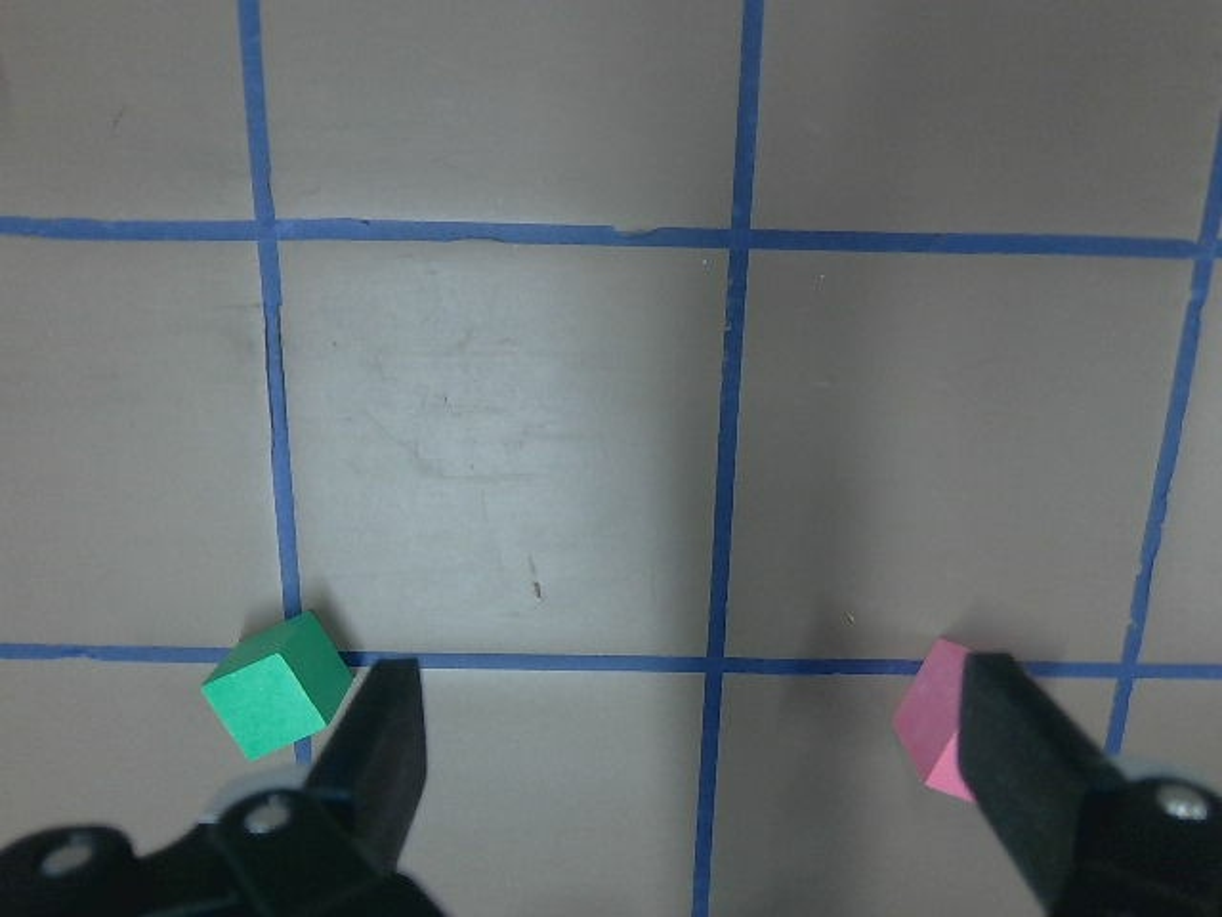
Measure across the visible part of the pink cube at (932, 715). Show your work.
Real span ~ 8.0 cm
Edges: (932, 646), (934, 790)
Span in pixels = sqrt((934 - 932)**2 + (790 - 646)**2) = 144 px
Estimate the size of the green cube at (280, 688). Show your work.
Real span ~ 6.4 cm
Edges: (250, 637), (309, 735)
Span in pixels = sqrt((309 - 250)**2 + (735 - 637)**2) = 114 px
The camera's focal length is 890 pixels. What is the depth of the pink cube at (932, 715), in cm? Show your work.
Distance = focal length * real span / span in pixels = 890 * 8.0 / 144 = 49.4 cm
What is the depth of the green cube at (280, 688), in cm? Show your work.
Distance = focal length * real span / span in pixels = 890 * 6.4 / 114 = 50.0 cm
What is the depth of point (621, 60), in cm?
43.1
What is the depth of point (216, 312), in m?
0.460
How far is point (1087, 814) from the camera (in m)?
0.106
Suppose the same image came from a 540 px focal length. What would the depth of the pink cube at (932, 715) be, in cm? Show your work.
Distance = focal length * real span / span in pixels = 540 * 8.0 / 144 = 30.0 cm
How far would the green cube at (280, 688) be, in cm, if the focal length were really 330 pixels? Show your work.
Distance = focal length * real span / span in pixels = 330 * 6.4 / 114 = 18.5 cm
